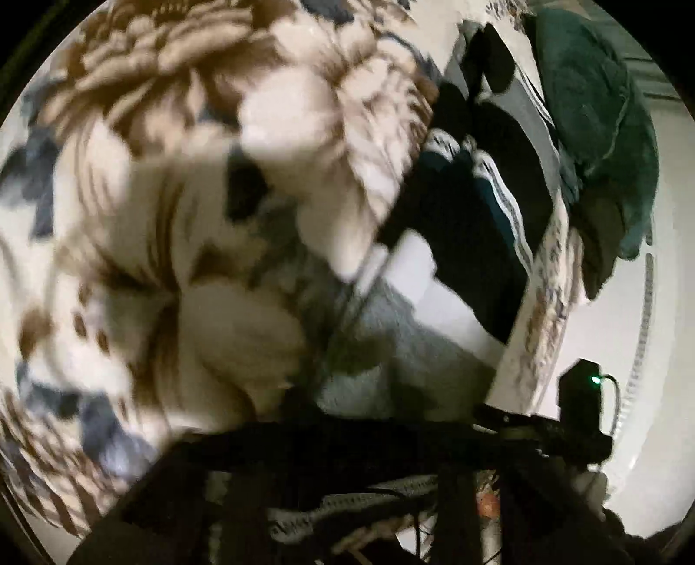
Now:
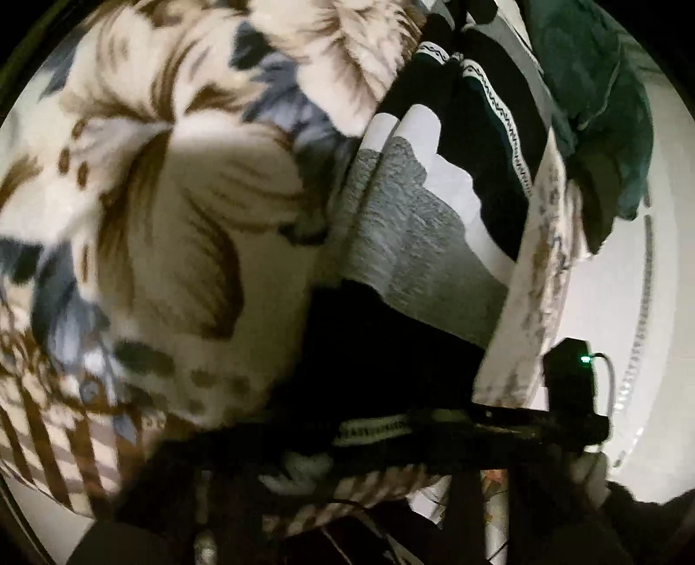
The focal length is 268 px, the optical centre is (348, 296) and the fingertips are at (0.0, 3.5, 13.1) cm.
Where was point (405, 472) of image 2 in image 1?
[391, 522]
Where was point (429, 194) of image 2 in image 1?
[416, 326]
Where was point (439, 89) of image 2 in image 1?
[441, 205]
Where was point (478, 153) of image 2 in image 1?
[477, 267]
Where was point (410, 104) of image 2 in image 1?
[403, 228]
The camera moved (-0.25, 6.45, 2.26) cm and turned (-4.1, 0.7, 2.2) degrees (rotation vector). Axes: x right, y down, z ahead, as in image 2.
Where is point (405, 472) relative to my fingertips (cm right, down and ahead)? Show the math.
Match in image 1: (391, 522)
Lens distortion: too large to triangulate
Depth by eye ≈ 22.7 cm
Right of the camera ≈ 5.9 cm
Down from the camera ≈ 18.1 cm
From the fingertips = (right, down, depth) − fingertips = (5.9, 18.1, 22.7) − (0.0, 3.5, 13.1) = (5.9, 14.6, 9.6) cm
Between the fingers? no
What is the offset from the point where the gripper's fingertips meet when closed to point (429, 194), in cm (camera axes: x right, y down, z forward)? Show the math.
Match in image 1: (416, 326)
Lens distortion: too large to triangulate
Depth by eye ≈ 15.5 cm
Right of the camera ≈ 5.1 cm
Down from the camera ≈ -6.4 cm
From the fingertips = (right, down, depth) − fingertips = (5.1, -6.4, 15.5) − (0.0, 3.5, 13.1) = (5.1, -9.9, 2.4) cm
Between the fingers? no
